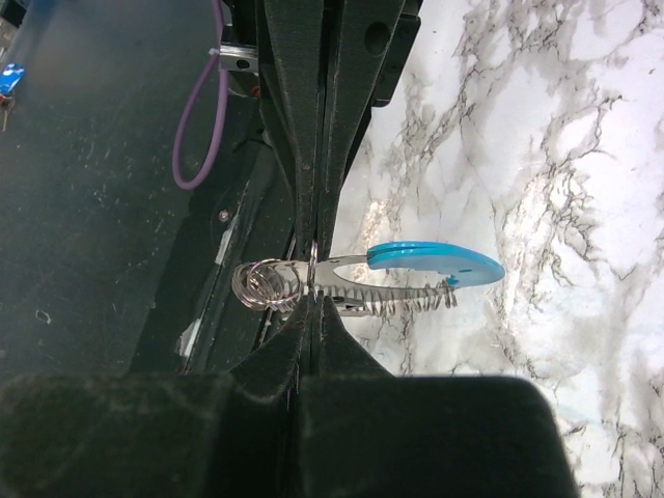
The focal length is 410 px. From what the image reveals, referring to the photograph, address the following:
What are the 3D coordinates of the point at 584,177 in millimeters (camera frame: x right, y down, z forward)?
(210, -62, 339)

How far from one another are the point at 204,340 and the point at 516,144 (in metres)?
0.343

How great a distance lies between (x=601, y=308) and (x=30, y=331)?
1.873 feet

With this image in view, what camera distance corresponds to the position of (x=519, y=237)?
34.2 centimetres

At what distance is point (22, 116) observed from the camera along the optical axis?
0.536 metres

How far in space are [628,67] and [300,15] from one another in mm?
361

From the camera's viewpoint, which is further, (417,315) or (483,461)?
(417,315)

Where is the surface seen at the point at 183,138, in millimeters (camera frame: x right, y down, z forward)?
(-171, -127, 456)

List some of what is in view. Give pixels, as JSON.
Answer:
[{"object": "silvery coil", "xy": [399, 301]}]

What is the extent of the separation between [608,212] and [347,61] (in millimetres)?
298

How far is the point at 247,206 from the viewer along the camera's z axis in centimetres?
41.7

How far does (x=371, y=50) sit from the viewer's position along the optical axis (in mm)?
128

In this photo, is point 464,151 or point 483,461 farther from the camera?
point 464,151

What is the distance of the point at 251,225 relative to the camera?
41.2cm

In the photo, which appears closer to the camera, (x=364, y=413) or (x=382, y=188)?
(x=364, y=413)

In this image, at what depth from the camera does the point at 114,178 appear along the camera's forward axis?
471 mm

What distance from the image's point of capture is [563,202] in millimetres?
339

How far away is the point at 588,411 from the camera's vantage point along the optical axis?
30.3 centimetres
